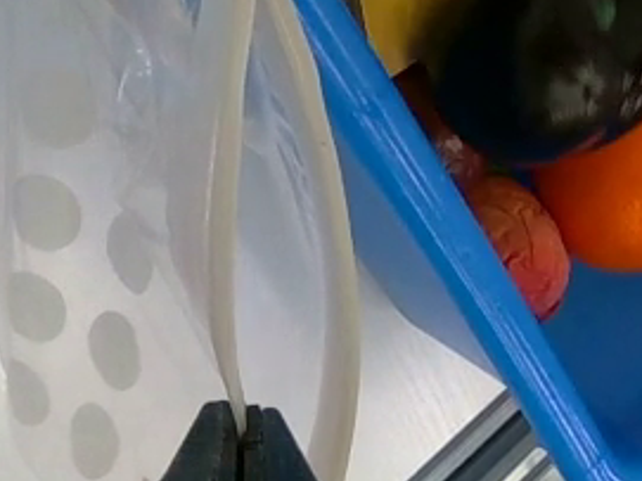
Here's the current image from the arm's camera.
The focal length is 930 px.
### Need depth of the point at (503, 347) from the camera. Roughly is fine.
259mm

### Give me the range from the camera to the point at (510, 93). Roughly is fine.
261mm

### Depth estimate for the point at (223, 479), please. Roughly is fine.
107mm

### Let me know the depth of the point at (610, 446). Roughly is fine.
301mm

